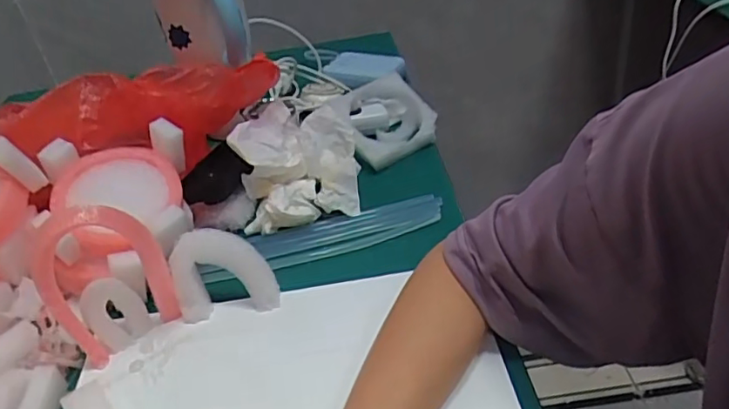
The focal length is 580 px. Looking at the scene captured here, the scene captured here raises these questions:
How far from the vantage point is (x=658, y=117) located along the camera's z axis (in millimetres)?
271

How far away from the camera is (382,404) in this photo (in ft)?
1.094

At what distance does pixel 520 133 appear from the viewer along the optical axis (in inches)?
56.51

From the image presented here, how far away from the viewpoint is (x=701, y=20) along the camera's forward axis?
0.830 metres

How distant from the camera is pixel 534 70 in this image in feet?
4.469

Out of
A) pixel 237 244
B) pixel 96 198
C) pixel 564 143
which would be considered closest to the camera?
pixel 237 244

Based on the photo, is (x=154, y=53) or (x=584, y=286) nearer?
(x=584, y=286)

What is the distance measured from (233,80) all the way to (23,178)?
0.186 meters

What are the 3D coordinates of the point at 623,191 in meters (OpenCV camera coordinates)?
(0.130, -0.007, 0.291)

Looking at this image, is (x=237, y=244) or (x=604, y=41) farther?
(x=604, y=41)

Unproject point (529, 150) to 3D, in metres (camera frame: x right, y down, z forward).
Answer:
(0.419, -0.136, 1.469)

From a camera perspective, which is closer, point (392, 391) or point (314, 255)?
point (392, 391)

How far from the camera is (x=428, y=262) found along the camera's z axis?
0.400 metres

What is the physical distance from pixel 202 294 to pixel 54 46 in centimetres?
101.6

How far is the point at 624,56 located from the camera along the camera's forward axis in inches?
50.27

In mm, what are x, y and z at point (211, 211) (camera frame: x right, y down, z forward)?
(-143, 7, 540)

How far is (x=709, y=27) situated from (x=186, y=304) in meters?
0.813

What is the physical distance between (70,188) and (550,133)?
3.964ft

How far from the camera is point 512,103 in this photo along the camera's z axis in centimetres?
137.2

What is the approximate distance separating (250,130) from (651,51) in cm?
110.9

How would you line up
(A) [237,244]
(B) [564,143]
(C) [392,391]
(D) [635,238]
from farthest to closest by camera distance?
(B) [564,143] → (A) [237,244] → (C) [392,391] → (D) [635,238]

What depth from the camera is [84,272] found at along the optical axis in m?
0.458

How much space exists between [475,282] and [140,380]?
24.6 cm
